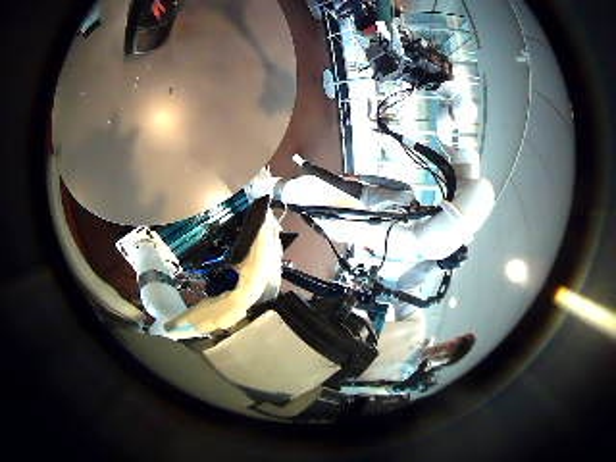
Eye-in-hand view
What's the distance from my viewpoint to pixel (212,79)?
Depth: 296 mm.
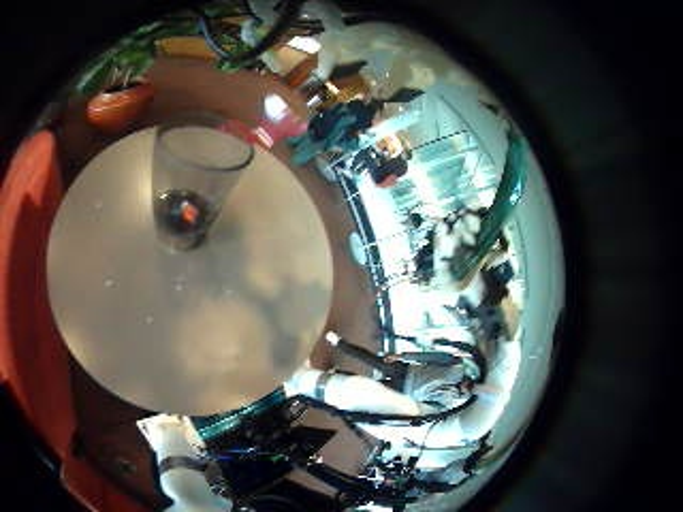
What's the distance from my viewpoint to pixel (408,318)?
Depth: 2691 mm.
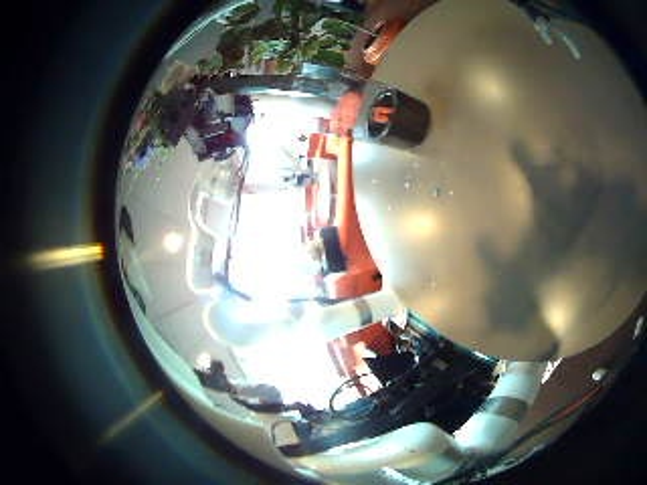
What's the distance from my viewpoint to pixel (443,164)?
Depth: 255 mm.
